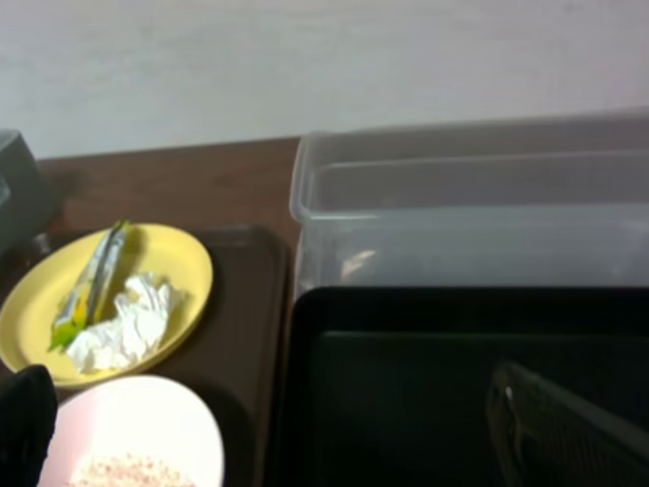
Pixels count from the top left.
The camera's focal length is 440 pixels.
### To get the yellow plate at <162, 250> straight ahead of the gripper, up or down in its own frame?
down

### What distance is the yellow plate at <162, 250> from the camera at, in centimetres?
43.1 cm

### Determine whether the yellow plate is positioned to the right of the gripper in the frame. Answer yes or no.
no

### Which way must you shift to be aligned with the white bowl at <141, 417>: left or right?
left

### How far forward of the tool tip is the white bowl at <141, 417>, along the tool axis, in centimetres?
13.1 cm

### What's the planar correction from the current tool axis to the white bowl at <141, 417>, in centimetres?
7.7 cm left / 14.3 cm down

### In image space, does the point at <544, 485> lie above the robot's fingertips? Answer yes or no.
no

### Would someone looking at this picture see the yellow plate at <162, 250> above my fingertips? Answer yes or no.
yes

